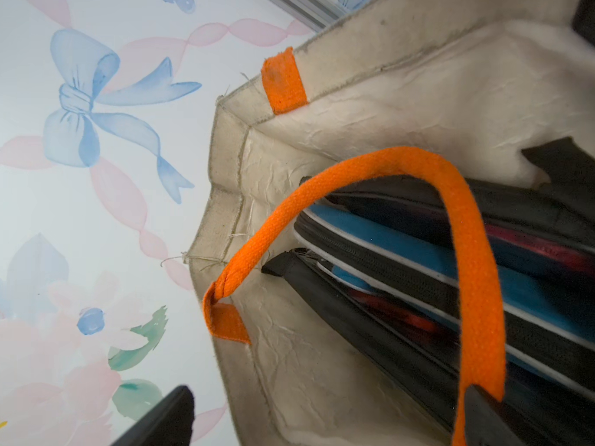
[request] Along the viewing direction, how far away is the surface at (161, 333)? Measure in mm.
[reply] Depth: 409 mm.
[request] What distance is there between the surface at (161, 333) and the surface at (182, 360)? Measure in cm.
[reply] About 4.8 cm, straight-line.
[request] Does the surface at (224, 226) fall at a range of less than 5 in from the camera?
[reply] no
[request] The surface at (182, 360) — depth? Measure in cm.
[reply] Close to 42.1 cm.
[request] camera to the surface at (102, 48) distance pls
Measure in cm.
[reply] It's 37.5 cm away.
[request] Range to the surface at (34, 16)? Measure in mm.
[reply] Roughly 351 mm.
